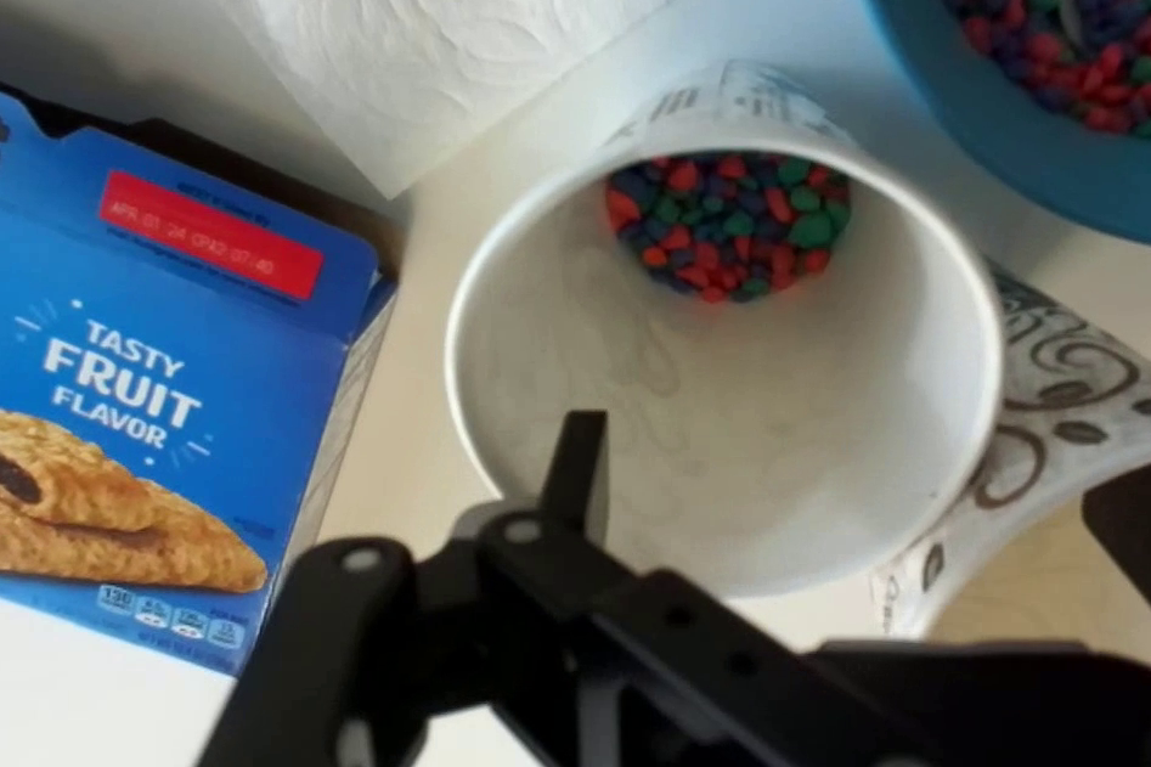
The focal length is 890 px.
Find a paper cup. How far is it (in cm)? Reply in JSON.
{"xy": [802, 400], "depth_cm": 20.1}
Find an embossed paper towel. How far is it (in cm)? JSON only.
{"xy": [419, 13], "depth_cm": 22.3}
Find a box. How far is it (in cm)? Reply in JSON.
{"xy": [139, 315], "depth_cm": 22.4}
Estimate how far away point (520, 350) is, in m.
0.17
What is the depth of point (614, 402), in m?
0.19
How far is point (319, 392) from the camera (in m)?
0.23
